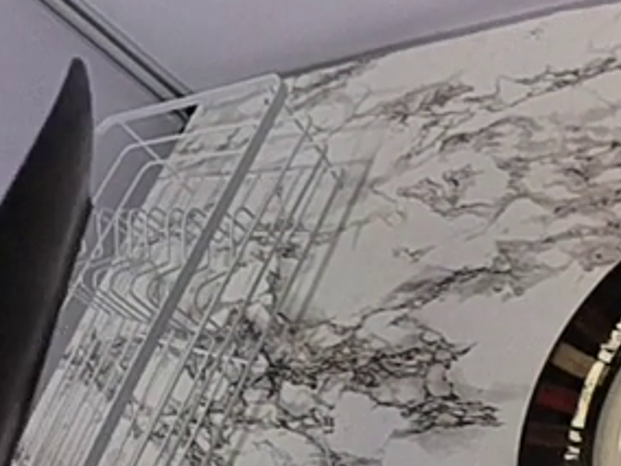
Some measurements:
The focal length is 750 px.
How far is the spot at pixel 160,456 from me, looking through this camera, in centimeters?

58.2 centimeters

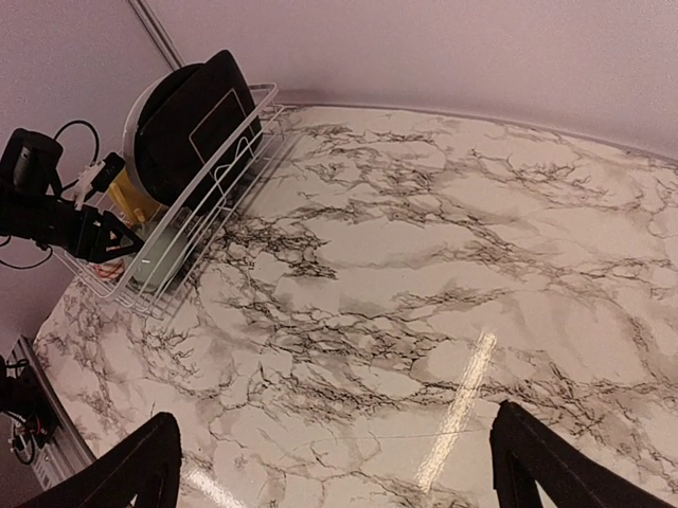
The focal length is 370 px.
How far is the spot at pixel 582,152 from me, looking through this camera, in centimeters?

40.9 centimeters

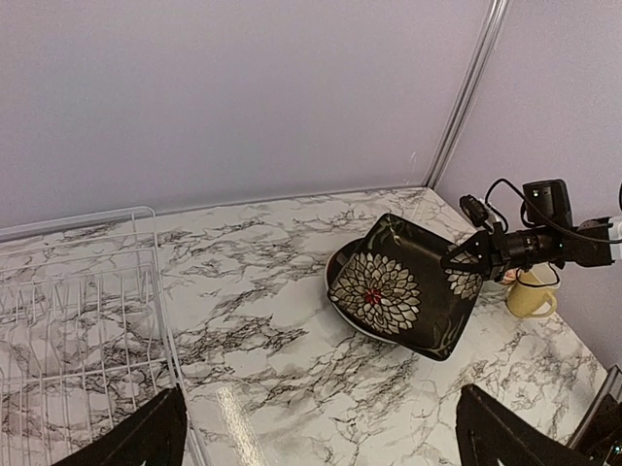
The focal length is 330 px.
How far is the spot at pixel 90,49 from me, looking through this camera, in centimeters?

35.6 centimeters

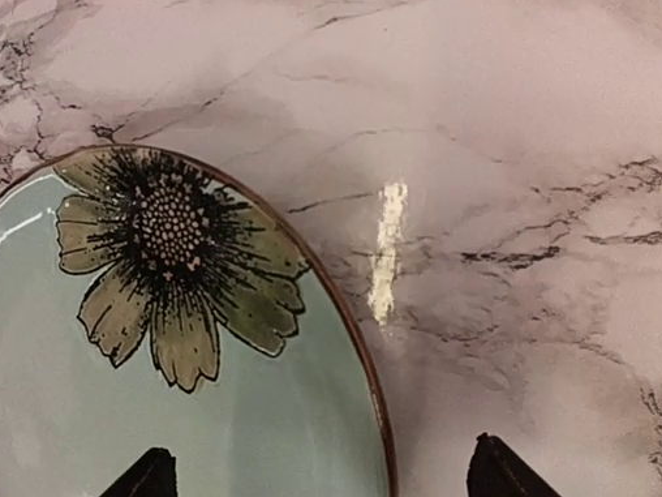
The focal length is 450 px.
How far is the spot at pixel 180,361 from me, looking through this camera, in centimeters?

13.4 centimeters

